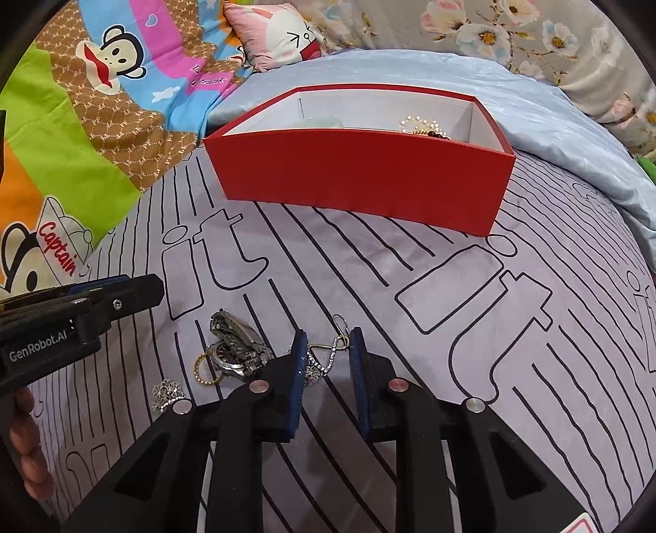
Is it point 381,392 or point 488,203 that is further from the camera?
point 488,203

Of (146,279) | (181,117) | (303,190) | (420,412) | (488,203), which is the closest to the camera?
(420,412)

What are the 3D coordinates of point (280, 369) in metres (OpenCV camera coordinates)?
(-0.018, 0.034, 0.086)

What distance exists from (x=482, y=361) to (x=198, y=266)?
0.19 m

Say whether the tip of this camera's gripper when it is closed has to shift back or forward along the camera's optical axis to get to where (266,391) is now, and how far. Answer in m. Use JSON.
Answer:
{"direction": "back", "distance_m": 0.056}

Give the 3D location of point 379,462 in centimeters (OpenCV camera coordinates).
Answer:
(2.3, 8.4, 9.0)

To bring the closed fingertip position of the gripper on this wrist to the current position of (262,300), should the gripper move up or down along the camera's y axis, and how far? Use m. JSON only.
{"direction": "up", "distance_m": 0.022}

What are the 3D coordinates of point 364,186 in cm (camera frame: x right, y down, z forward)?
(2.4, -6.0, 16.3)

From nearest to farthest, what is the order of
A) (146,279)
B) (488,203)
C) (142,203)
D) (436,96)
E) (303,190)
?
(146,279) → (488,203) → (303,190) → (436,96) → (142,203)

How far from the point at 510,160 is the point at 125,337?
282mm

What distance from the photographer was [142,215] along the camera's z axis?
0.23 m

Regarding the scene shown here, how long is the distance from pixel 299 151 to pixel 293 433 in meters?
0.16

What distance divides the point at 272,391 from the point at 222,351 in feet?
0.20

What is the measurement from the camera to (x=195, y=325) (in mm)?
143

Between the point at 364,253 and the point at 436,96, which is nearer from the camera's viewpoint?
the point at 364,253

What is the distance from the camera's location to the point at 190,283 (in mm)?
164

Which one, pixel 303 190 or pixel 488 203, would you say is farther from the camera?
pixel 303 190

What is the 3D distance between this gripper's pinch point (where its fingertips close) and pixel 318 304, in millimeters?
25

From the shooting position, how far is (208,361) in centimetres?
12.9

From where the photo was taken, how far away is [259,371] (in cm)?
11.5

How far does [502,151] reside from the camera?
12.3 cm

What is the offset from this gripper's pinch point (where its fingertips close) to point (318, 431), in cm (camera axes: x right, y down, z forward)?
(-0.6, 3.6, -2.7)

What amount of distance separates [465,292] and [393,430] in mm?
99

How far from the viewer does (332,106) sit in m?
0.28

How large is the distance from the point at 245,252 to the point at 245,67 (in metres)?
0.83

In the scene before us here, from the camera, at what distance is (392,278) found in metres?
0.15

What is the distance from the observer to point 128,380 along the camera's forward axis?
0.12 m
